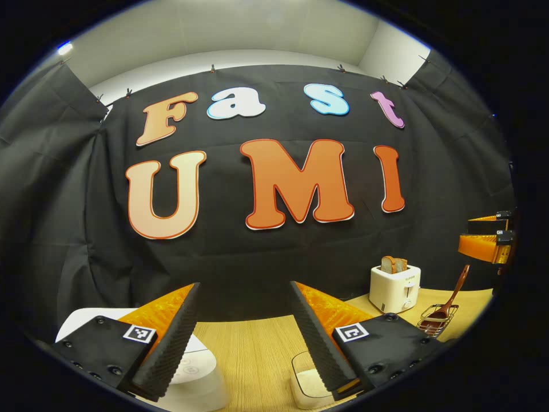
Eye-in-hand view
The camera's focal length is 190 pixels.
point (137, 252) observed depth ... 48.0 cm
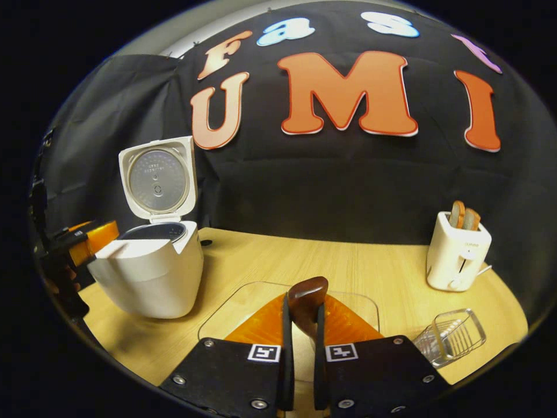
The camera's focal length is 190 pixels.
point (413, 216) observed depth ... 42.6 cm
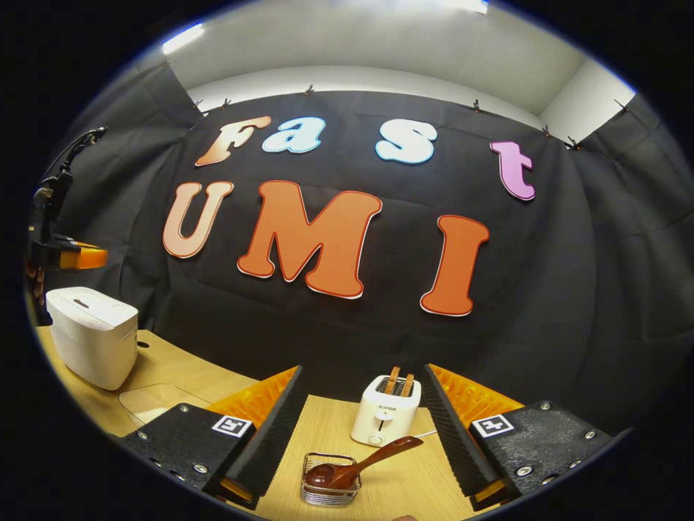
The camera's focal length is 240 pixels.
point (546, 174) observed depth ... 57.6 cm
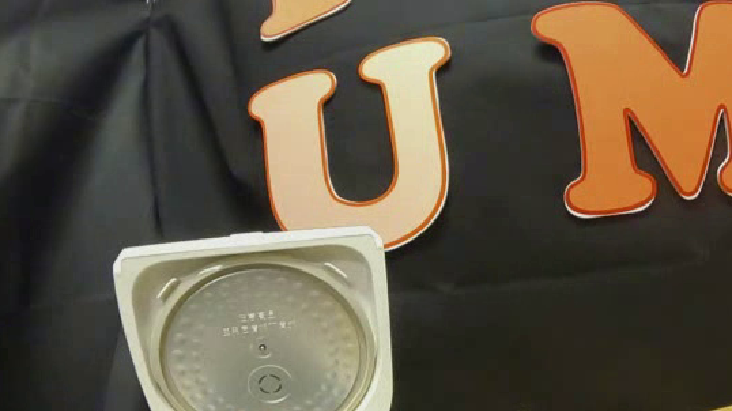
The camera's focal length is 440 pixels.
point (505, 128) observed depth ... 47.6 cm
